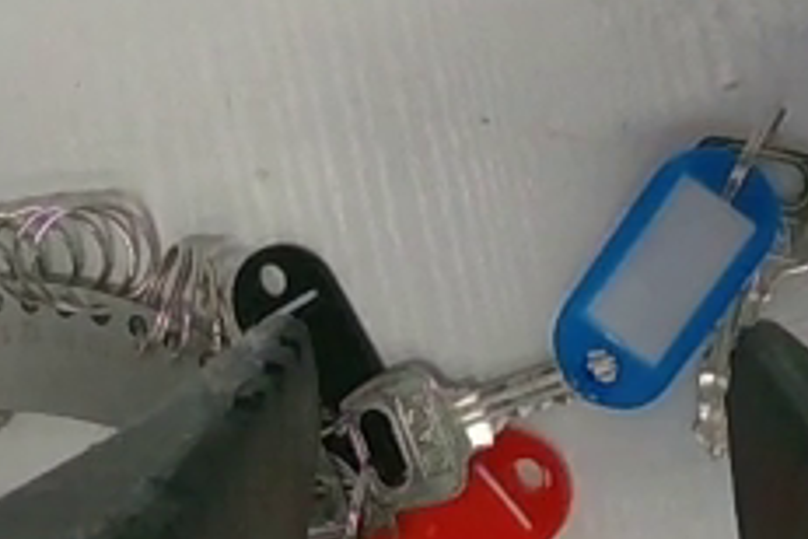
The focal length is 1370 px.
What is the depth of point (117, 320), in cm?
26.1
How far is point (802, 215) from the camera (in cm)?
21.5
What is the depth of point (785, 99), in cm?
21.4
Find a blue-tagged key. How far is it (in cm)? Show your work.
Location: (697, 229)
Opposite edges: (584, 398), (769, 130)
Apparent span = sqrt((769 - 584)^2 + (398 - 130)^2) = 326 px
Physical span: about 5.5 cm
Depth = focal length * physical span / apparent span = 1370 * 5.5 / 326 = 23.1 cm
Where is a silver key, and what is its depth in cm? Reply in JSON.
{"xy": [442, 421], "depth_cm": 24.1}
